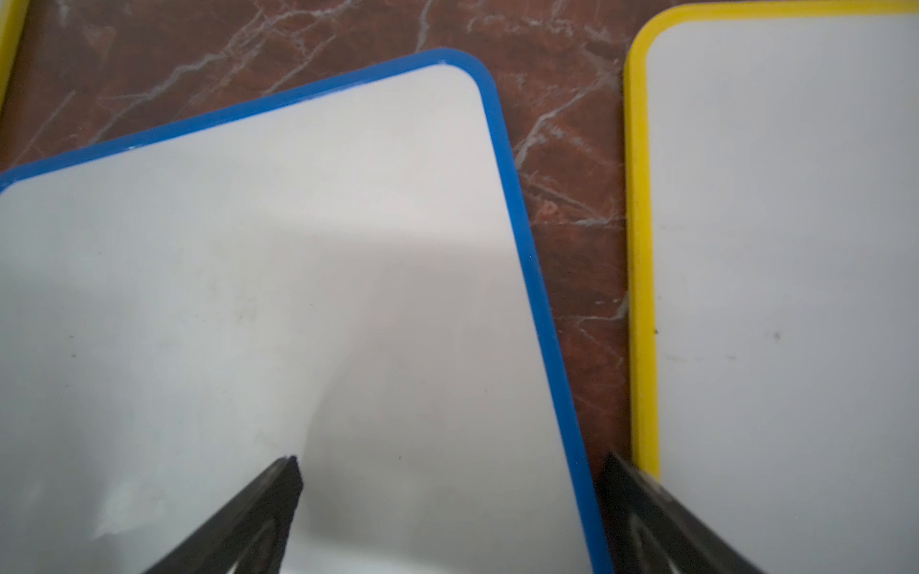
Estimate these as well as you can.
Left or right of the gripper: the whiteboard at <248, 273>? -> left
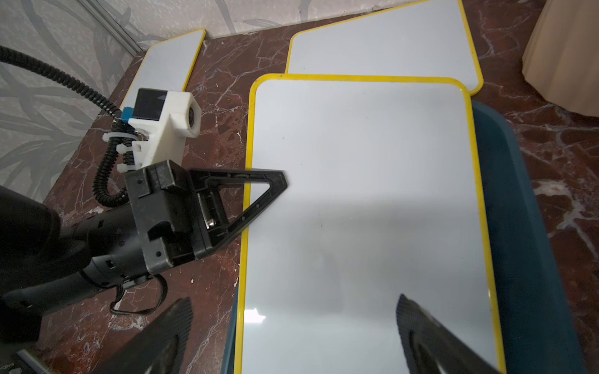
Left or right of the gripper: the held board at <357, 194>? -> right
